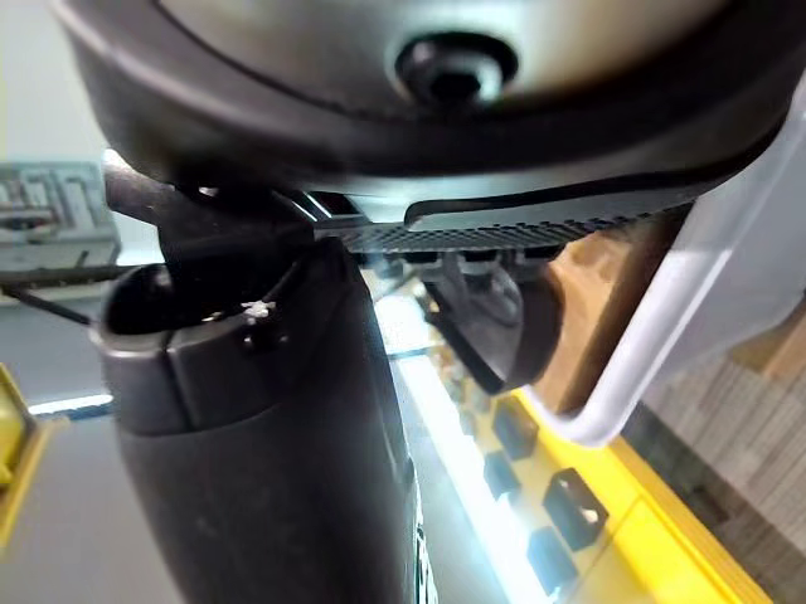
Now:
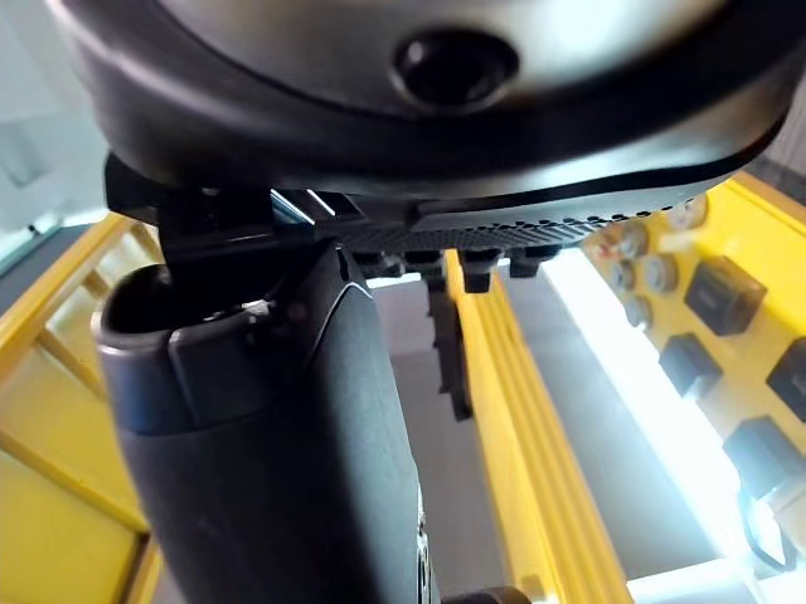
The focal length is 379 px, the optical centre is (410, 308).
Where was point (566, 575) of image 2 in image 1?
out of view
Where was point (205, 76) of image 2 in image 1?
on the gripper
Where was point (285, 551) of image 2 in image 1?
on the gripper
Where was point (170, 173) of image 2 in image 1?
on the gripper
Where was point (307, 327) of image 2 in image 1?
on the gripper
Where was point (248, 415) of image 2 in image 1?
on the gripper
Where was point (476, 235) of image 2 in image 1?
on the gripper
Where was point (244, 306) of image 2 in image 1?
on the gripper
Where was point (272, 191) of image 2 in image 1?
on the gripper
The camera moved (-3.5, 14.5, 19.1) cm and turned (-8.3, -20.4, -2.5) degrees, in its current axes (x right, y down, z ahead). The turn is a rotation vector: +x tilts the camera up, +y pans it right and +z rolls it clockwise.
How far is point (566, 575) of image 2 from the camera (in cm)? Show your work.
Same point in image 1: out of view, so can't triangulate
Estimated depth ≈ 26.3 cm
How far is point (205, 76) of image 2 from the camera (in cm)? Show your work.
Same point in image 1: it moves with the camera, so can't triangulate
Estimated depth ≈ 4.7 cm
